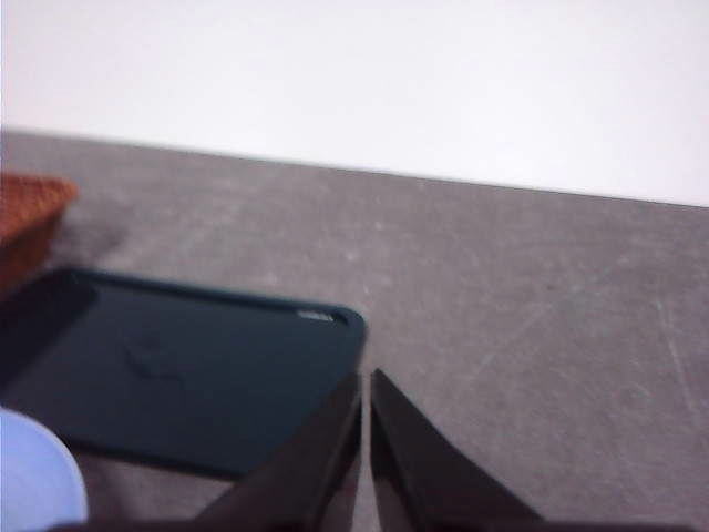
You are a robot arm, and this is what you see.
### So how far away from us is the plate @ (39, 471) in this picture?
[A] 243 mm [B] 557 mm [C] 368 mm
[A]

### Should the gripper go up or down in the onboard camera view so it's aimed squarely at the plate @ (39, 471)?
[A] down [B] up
[A]

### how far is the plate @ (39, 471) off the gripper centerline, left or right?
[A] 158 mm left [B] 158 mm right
[A]

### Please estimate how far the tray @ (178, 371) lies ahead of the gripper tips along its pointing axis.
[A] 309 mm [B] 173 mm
[B]

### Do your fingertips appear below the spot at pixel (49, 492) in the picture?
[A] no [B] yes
[A]

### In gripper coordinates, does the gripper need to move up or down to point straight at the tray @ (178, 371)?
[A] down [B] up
[A]

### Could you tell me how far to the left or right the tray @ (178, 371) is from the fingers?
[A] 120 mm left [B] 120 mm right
[A]

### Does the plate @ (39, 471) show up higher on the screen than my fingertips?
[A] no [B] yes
[A]

